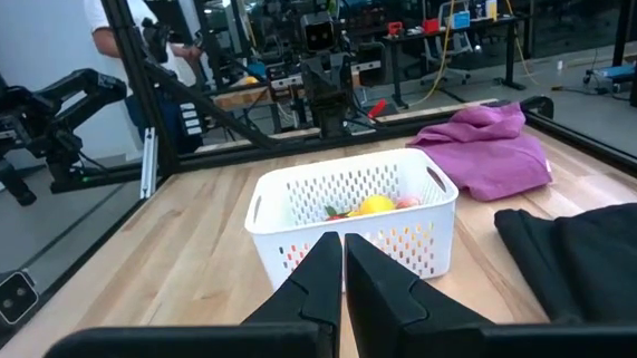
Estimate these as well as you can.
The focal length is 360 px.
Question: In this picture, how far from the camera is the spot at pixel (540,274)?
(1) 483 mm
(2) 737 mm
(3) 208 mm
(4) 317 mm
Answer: (4)

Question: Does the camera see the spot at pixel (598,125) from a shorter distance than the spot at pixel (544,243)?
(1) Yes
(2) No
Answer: (2)

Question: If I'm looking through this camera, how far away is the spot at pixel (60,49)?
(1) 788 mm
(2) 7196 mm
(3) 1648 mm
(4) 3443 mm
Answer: (4)

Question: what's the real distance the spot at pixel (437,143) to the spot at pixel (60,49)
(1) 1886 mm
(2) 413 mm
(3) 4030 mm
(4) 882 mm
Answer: (3)

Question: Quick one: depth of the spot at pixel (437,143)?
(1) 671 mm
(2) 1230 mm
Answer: (1)

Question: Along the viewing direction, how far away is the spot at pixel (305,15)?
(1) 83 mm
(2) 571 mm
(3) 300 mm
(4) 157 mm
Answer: (2)

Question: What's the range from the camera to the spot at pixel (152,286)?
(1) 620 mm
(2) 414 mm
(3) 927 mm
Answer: (2)

